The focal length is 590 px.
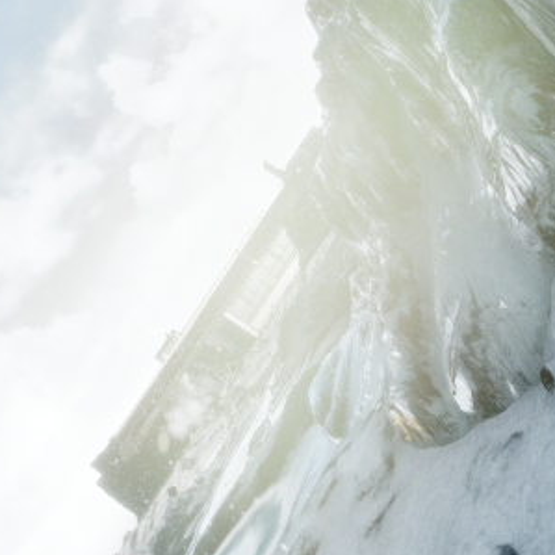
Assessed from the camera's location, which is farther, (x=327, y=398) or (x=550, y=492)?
(x=327, y=398)

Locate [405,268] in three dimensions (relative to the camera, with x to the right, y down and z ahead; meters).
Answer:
(1.64, -0.17, 7.81)

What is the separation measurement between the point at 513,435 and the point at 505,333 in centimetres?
98

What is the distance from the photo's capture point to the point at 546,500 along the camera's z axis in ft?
16.6

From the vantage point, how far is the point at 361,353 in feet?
39.4

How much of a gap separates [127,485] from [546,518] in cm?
3957

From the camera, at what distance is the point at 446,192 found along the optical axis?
7.19 metres

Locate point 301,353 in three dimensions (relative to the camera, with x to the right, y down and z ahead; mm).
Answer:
(898, 2779, 23684)

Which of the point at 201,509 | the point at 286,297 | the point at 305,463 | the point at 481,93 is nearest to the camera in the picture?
the point at 481,93

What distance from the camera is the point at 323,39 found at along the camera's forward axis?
9.31 metres

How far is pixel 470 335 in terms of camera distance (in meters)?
6.65

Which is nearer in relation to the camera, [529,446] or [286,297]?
[529,446]

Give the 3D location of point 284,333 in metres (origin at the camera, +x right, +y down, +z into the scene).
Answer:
(0.28, 2.21, 26.02)

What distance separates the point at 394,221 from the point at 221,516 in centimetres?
1273

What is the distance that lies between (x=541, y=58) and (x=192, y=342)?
140 ft

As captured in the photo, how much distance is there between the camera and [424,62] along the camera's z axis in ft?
21.3

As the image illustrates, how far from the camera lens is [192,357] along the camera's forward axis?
135ft

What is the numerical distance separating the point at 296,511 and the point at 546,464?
6.89m

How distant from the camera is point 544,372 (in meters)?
5.82

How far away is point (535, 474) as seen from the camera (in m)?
5.43

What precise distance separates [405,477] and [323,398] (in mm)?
5042

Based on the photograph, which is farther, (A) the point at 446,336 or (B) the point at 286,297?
(B) the point at 286,297

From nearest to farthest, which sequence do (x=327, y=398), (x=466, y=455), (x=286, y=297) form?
(x=466, y=455) → (x=327, y=398) → (x=286, y=297)
